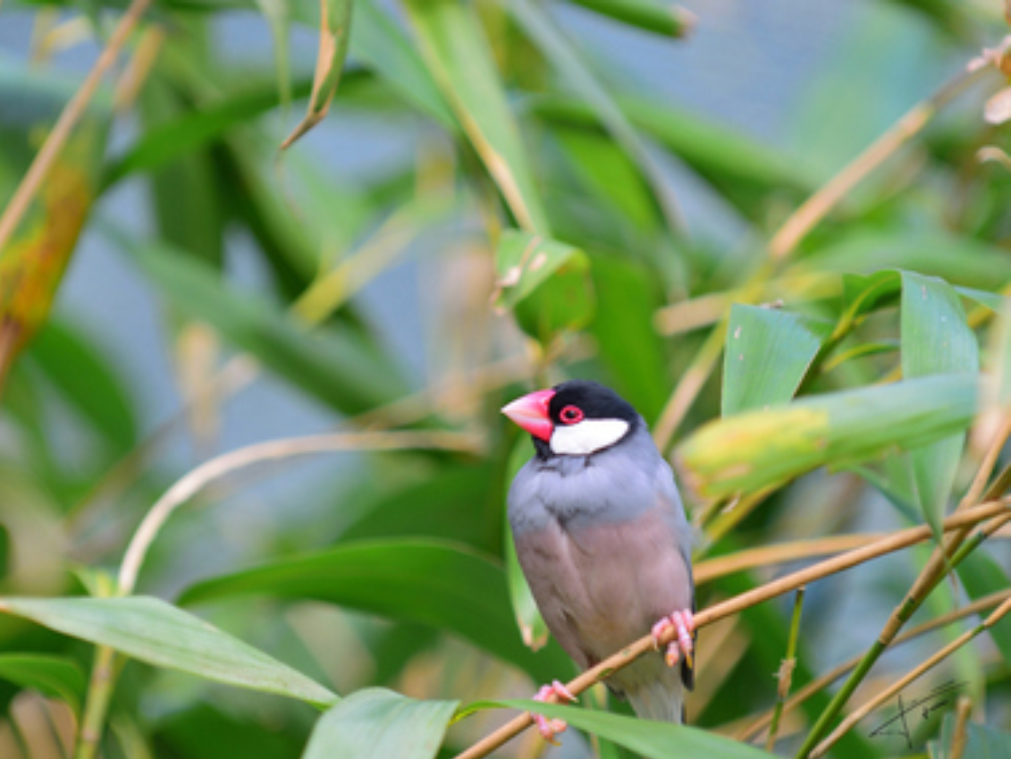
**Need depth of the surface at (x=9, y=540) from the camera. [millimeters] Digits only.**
499

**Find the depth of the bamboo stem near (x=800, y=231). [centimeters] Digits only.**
48.1

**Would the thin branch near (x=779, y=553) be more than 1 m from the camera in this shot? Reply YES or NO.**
NO

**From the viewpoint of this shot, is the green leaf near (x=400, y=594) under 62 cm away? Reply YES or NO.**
YES

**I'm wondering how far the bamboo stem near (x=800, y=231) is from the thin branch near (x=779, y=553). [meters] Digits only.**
0.110

